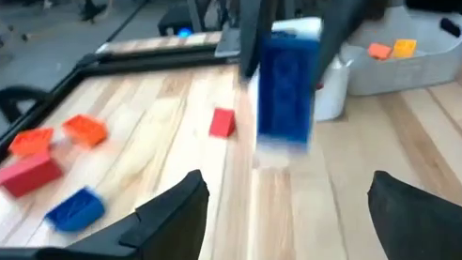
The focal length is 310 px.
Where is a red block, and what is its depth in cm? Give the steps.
Position in the image: (22, 177)
Opposite edges: (21, 161), (34, 189)
Span in the image = sqrt((34 - 21)^2 + (189 - 161)^2) = 31 px
Real span ≈ 3.8 cm
Depth = focal length * real span / span in the image = 310 * 3.8 / 31 = 38.0 cm
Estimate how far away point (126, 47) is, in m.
0.736
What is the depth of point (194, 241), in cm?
8.9
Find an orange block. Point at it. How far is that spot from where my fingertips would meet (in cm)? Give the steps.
Where the fingertips would meet: pixel (287, 188), depth ≈ 11.0 cm
Orange block: pixel (84, 128), depth ≈ 43.2 cm
Forward = object depth - fingertip depth = 43.2 - 11.0 = 32.2 cm
Right of the fingertips ≈ -26.1 cm
Down from the fingertips ≈ -2.9 cm
Total distance = sqrt(forward^2 + right^2 + down^2) = sqrt(32.2^2 + (-26.1)^2 + (-2.9)^2) = 41.6 cm
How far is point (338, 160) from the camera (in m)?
0.359
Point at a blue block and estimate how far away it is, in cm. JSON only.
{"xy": [80, 210], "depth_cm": 31.3}
